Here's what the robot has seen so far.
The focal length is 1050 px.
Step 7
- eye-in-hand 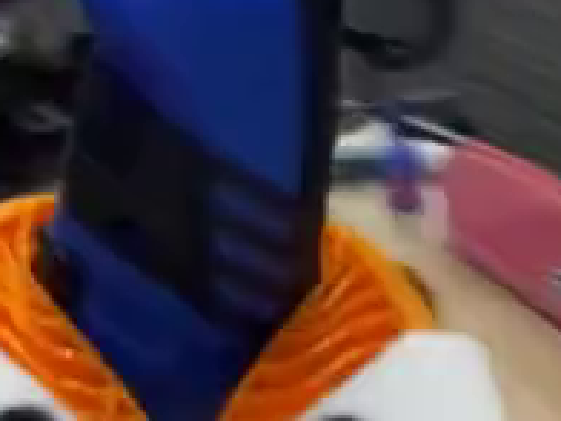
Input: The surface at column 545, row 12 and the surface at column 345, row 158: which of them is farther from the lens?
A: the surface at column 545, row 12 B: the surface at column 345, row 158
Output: A
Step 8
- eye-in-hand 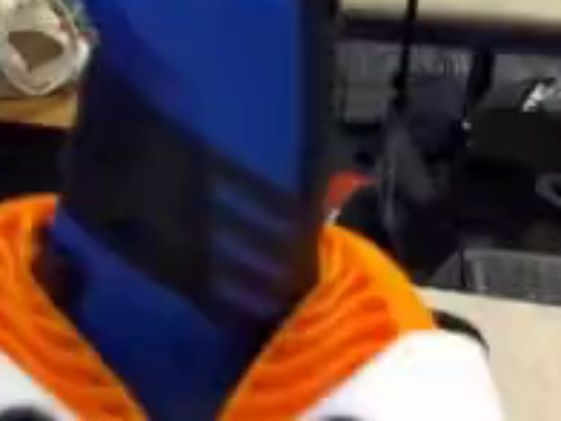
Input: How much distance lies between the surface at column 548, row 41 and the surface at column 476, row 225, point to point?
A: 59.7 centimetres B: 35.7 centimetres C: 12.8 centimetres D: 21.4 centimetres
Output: A
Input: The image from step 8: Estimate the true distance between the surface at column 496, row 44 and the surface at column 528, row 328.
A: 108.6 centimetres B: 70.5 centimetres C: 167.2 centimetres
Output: A
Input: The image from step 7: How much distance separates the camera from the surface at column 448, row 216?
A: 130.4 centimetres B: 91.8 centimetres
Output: B
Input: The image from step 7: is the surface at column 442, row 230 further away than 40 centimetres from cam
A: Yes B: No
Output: A
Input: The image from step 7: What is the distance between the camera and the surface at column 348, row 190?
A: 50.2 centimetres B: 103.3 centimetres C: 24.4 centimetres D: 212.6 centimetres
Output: B
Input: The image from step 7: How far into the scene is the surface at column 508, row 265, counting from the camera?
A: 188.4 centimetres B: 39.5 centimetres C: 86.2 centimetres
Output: C
